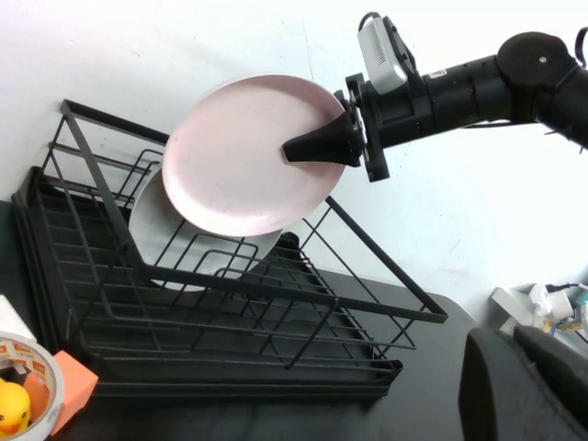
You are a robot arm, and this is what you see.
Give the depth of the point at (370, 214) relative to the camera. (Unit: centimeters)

Approx. 95.4 cm

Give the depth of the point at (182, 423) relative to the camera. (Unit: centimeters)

Approx. 48.6 cm

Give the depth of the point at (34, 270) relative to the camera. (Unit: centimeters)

Approx. 53.9 cm

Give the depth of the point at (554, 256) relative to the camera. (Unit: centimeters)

Approx. 131.9 cm

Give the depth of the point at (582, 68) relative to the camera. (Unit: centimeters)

Approx. 49.1 cm

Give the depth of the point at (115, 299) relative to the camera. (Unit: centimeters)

Approx. 56.5 cm

